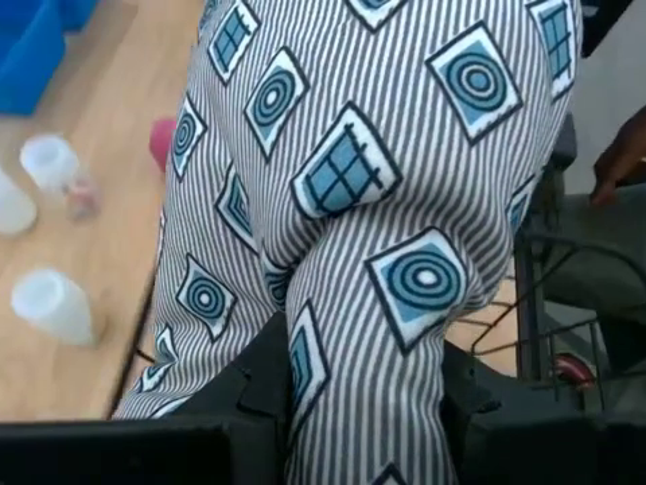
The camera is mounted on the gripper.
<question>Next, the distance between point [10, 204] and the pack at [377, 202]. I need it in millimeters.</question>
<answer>Straight line: 320 mm.</answer>
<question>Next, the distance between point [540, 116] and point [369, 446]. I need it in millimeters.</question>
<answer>Straight line: 74 mm.</answer>
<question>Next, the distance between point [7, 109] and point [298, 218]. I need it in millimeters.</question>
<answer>Straight line: 381 mm.</answer>
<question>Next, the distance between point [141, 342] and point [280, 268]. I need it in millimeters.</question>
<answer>Straight line: 232 mm.</answer>
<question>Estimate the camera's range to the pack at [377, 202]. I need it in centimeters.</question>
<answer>Looks like 8.2 cm.</answer>
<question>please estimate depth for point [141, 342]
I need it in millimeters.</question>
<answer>Somewhere near 289 mm.</answer>
